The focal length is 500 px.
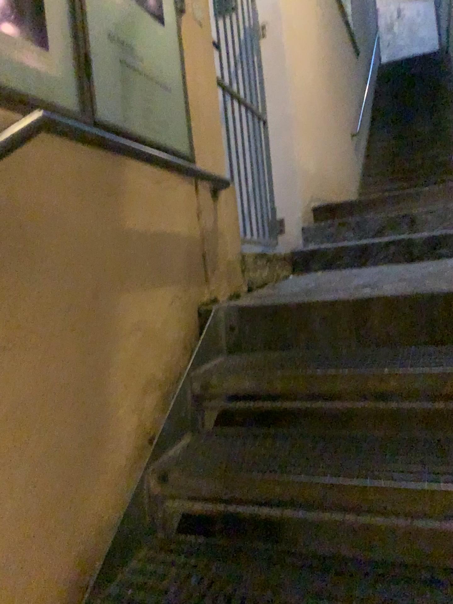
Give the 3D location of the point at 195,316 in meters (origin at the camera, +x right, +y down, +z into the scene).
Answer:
(-0.11, 0.08, 1.88)

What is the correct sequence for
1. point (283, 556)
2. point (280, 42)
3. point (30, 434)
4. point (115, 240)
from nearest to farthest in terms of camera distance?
point (30, 434), point (283, 556), point (115, 240), point (280, 42)

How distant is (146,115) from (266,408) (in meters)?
0.98

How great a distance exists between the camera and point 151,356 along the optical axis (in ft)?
4.97

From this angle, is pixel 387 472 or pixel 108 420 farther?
pixel 108 420

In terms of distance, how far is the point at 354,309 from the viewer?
5.77 feet

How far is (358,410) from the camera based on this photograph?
1.38 metres

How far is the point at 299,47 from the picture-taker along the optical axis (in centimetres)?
422

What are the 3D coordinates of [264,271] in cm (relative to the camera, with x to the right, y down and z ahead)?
(21, -13, 267)

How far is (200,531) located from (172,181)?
1131 millimetres

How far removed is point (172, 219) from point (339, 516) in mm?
1073

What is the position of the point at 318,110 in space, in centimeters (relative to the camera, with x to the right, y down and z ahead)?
(83, -164, 448)

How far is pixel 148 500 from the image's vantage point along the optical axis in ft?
4.05

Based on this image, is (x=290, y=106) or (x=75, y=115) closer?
(x=75, y=115)

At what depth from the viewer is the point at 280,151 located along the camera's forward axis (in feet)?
11.7

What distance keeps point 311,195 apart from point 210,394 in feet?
8.92

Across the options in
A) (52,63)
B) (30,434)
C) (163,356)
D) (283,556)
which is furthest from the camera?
(163,356)

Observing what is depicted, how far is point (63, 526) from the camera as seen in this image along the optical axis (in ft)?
3.50

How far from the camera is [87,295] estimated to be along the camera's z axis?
1242 millimetres

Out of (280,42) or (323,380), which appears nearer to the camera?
(323,380)

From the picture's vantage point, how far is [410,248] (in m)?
2.96

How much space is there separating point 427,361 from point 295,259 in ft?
5.78

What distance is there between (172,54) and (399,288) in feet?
4.30
